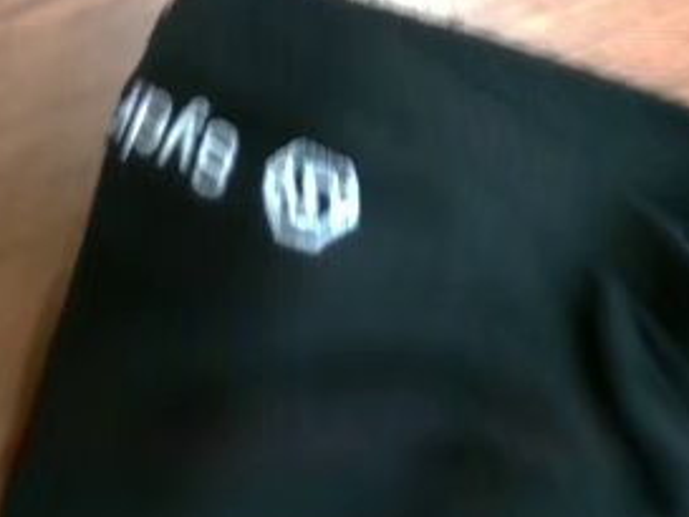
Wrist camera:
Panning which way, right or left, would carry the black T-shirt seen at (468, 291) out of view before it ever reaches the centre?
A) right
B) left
B) left
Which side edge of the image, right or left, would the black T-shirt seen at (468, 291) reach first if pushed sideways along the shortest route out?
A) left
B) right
B) right
